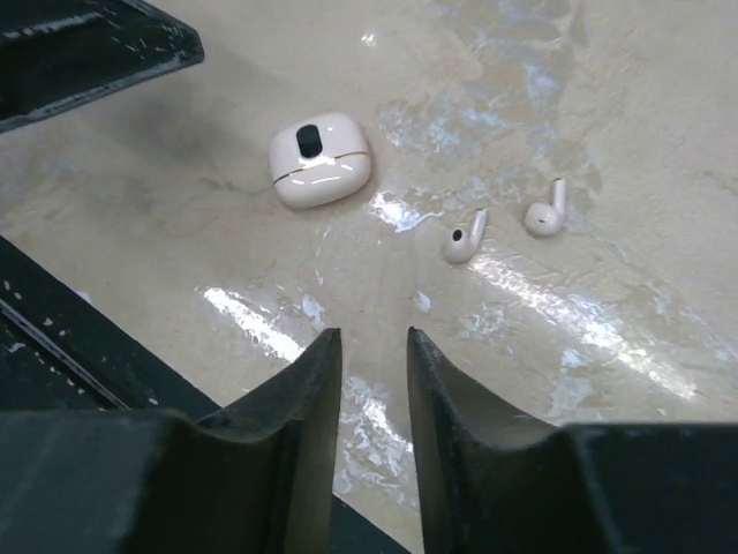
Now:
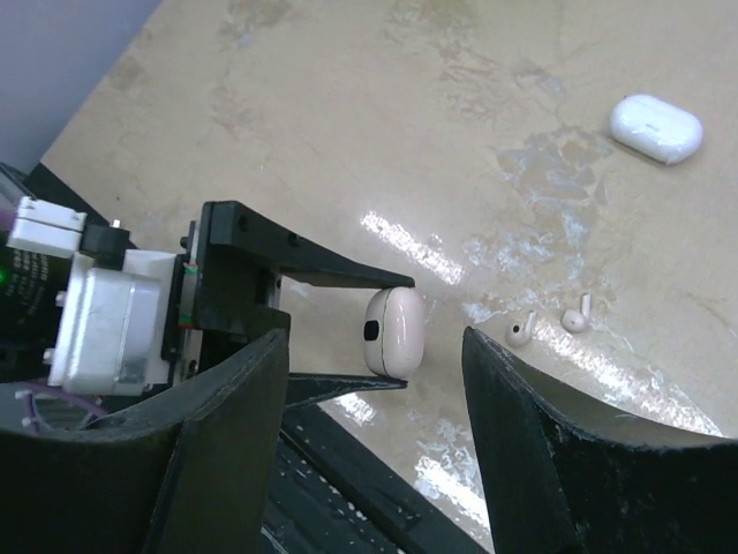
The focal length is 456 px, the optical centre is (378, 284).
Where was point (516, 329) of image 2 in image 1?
[457, 236]
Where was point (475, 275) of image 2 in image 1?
[396, 161]
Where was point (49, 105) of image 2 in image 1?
out of view
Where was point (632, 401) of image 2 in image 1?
[626, 333]
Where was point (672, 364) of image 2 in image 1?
[683, 276]
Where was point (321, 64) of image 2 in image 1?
out of view
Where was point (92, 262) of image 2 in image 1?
moved
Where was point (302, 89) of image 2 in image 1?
out of view
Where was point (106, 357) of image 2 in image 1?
moved
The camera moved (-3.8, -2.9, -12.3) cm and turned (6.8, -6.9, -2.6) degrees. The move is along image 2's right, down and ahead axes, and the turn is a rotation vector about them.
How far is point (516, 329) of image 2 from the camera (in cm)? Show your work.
Same point in image 1: (457, 236)
Lens distortion: small
Without the rotation = (457, 236) rotated by (-6.8, 6.9, 2.6) degrees = (515, 295)
Disparity in y = 295 - 329 = -34 px
Pixels from centre = 295 - 284 = 11 px
Depth = (focal length * move down - pixels from centre * move ahead) / disparity = (456 * (-2.9) - 11 * (-12.3)) / (-34) = (-1322.4 - (-135.3)) / (-34) = -1187.1 / (-34) = 34.9 cm
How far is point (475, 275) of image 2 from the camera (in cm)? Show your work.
Same point in image 1: (396, 161)
Lens distortion: small
Without the rotation = (396, 161) rotated by (-6.8, 6.9, 2.6) degrees = (455, 219)
Disparity in y = 219 - 275 = -56 px
Pixels from centre = 219 - 284 = -65 px
Depth = (focal length * move down - pixels from centre * move ahead) / disparity = (456 * (-2.9) - (-65) * (-12.3)) / (-56) = (-1322.4 - 799.5) / (-56) = -2121.9 / (-56) = 37.9 cm
